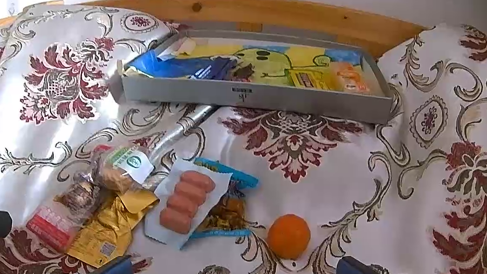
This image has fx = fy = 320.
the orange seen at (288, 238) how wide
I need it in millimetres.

35

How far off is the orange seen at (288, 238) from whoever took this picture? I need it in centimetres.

25

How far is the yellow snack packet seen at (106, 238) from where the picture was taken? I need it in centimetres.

26

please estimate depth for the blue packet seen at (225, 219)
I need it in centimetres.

30

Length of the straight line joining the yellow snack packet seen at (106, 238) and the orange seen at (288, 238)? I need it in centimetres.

16

